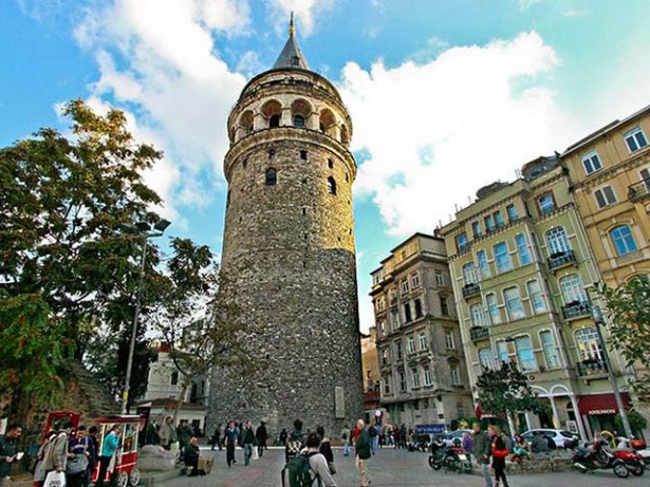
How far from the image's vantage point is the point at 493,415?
19.6m

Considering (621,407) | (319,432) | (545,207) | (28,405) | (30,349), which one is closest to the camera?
(319,432)

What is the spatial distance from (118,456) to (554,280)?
2150cm

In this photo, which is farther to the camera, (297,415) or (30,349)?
(297,415)

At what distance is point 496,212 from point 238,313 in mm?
17678

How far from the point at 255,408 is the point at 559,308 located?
16.1 metres

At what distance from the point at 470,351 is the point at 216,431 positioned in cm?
1531

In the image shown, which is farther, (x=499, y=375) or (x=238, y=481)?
(x=499, y=375)

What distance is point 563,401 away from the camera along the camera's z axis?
19.9 meters

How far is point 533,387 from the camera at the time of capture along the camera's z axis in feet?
68.4

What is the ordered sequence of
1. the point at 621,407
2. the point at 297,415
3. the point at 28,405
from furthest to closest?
the point at 297,415 > the point at 621,407 > the point at 28,405

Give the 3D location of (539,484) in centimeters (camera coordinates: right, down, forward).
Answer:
(496, 561, 966)

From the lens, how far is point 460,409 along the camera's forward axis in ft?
82.5

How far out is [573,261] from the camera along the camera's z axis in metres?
21.1

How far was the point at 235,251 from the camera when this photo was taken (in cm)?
2315

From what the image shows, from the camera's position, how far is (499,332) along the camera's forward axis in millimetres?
23303

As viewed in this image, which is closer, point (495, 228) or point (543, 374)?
point (543, 374)

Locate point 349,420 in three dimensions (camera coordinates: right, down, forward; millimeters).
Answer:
(1174, 8915, 20318)

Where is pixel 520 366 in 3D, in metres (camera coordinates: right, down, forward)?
(10.22, 6.44, 21.78)

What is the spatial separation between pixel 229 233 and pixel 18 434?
17659 millimetres

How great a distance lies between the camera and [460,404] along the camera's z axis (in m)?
25.3

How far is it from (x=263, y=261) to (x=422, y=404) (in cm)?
1417

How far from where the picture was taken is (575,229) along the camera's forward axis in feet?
70.5
